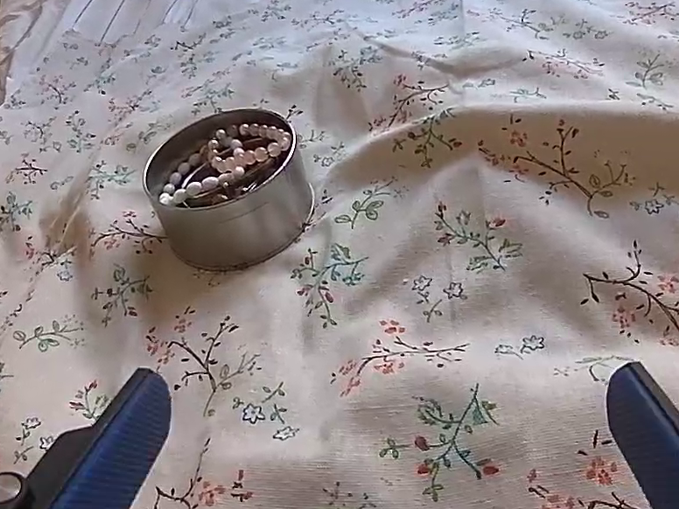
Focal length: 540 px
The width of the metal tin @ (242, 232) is 8.9 cm.
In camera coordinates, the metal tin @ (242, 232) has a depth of 29.1 cm.
